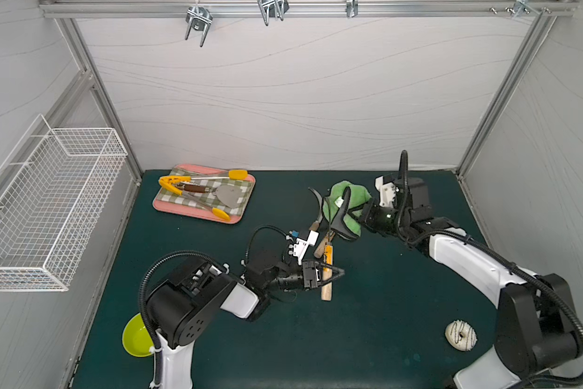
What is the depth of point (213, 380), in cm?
81.1
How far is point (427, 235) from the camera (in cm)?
63.3
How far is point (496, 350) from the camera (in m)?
0.509
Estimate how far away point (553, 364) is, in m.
0.464
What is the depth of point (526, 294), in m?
0.464
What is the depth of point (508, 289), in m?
0.474
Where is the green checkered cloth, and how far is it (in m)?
(205, 191), 1.150 m
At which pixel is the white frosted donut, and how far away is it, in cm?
(459, 333), 84.6 cm
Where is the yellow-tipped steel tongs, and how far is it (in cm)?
(170, 182), 116.2 cm
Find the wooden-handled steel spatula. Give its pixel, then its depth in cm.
(227, 195), 115.0 cm
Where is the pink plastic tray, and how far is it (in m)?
(209, 212), 1.107 m
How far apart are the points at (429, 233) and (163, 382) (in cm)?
54.1
